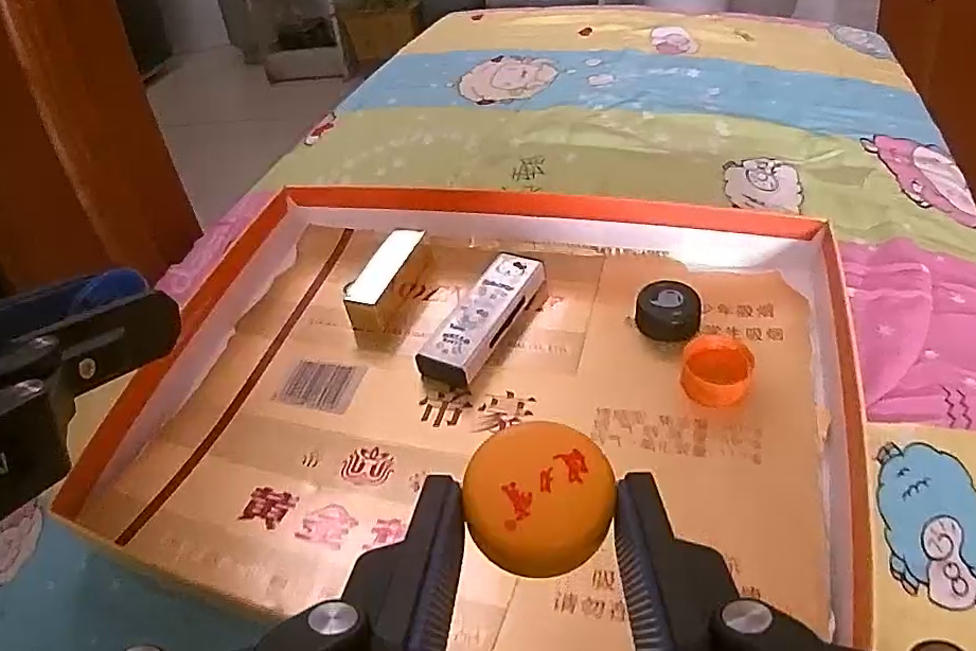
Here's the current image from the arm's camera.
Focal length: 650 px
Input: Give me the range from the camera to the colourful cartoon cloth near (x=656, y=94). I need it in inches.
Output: I'd estimate 18.6 inches.
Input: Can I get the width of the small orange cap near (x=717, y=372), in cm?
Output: Maybe 3.1 centimetres.
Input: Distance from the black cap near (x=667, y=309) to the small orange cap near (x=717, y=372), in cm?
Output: Best guess: 3.7 centimetres.
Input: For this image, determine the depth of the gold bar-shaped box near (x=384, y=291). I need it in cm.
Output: Its depth is about 30.0 centimetres.
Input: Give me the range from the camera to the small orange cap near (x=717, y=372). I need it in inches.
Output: 10.4 inches or so.
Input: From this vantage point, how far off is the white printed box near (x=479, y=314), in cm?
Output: Around 28.8 centimetres.
